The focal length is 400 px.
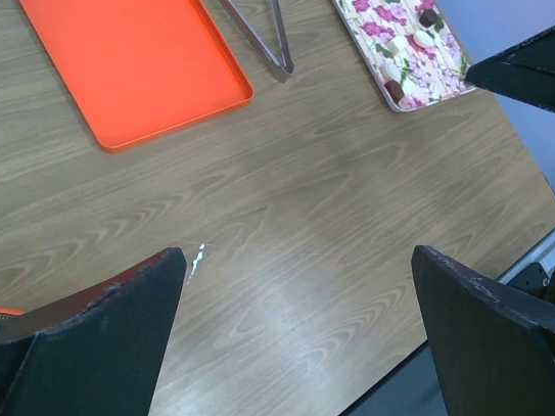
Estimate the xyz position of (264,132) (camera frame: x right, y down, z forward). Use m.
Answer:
(-0.017, -0.099, 0.525)

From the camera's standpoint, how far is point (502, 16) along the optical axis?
0.702 meters

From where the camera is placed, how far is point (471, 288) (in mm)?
97

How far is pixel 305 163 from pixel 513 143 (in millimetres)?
426

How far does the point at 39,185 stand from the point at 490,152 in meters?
0.660

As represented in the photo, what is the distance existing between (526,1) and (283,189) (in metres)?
0.561

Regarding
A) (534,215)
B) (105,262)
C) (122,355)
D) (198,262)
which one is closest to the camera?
(122,355)

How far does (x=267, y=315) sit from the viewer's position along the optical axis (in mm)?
455

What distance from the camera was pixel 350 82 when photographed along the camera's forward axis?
60.1 centimetres

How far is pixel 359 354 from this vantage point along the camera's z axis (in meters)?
0.477

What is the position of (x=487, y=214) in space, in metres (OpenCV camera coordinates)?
(0.335, 0.010, 0.618)

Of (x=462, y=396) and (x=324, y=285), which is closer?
(x=462, y=396)

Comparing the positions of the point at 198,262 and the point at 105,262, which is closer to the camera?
the point at 105,262

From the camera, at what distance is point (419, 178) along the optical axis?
592mm

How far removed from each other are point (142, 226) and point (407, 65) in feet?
1.606

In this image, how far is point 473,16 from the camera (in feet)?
2.440

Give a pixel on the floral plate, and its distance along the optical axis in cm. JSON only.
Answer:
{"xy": [379, 10], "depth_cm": 66.7}

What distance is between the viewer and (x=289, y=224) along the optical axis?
497 millimetres
